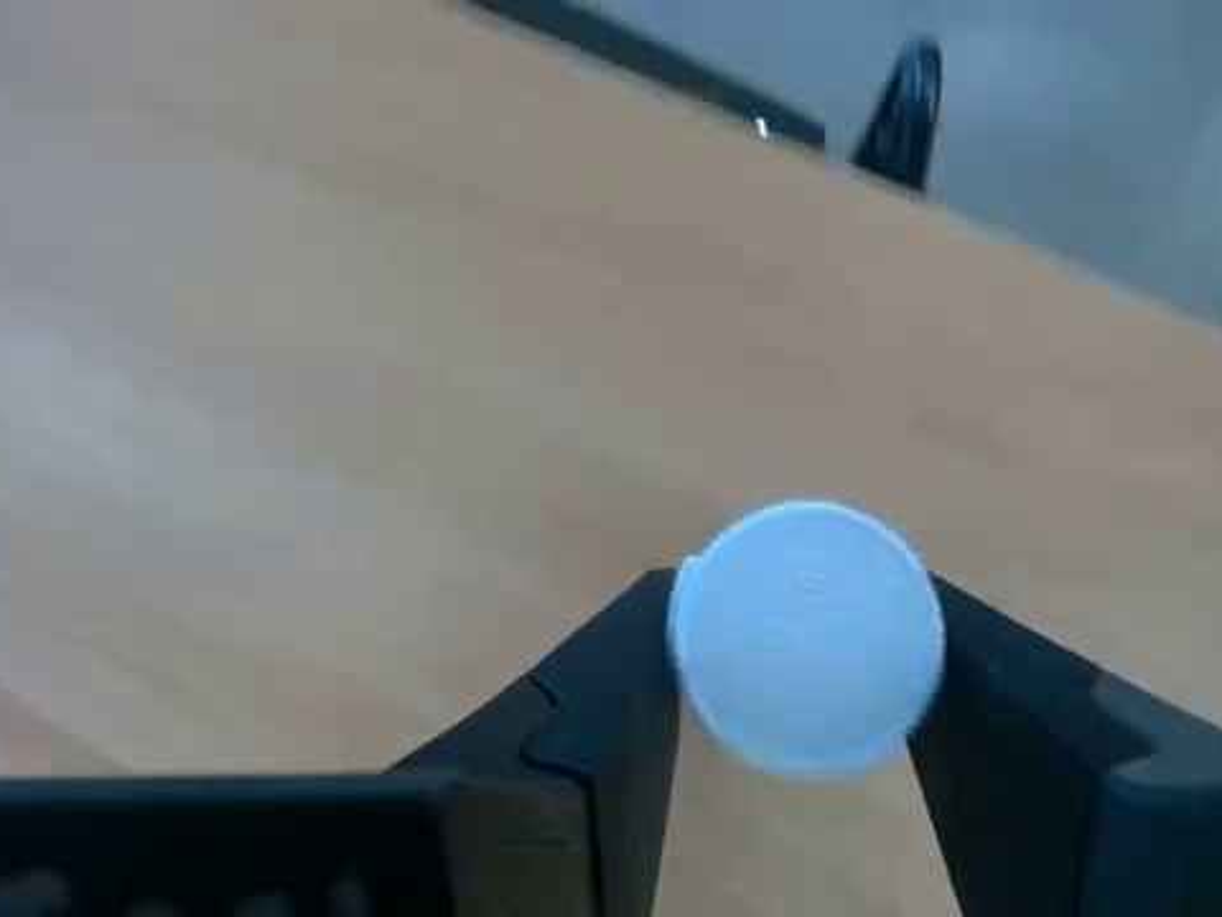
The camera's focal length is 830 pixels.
What's the white-capped bottle's width in centimeters? Roughly is fine. Write numbers in words.
three centimetres

So how far away from us is the white-capped bottle in this picture in centimeters? Roughly is fine. Write numbers in words.
eight centimetres

